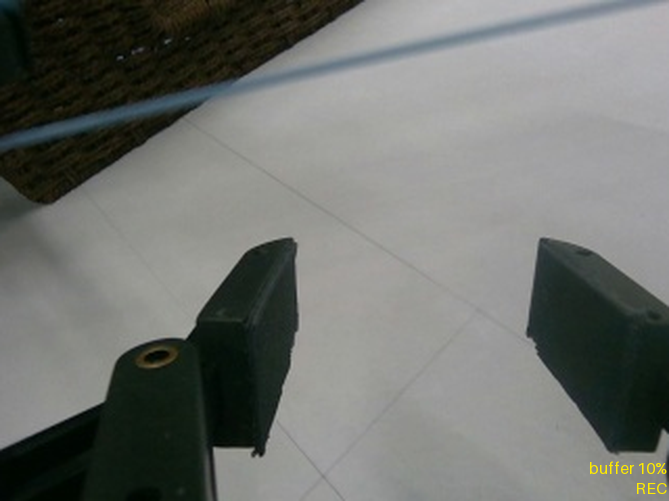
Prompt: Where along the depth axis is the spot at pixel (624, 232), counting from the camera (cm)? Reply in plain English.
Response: Depth: 19.6 centimeters.

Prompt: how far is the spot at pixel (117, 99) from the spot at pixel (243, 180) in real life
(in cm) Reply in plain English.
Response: Around 12.2 centimeters, point to point.

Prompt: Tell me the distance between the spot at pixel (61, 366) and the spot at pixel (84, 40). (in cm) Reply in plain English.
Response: I get 20.8 centimeters.

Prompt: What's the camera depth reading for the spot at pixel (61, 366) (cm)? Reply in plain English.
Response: Estimated at 24.2 centimeters.

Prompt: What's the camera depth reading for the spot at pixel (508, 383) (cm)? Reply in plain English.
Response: Roughly 17.1 centimeters from the viewpoint.

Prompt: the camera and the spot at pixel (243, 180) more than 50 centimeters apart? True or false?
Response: False

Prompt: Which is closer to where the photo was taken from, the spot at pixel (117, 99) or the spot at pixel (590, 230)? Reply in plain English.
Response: I'd say the spot at pixel (590, 230).

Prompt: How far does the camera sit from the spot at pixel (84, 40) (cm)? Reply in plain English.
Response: I'd say 30.8 centimeters.

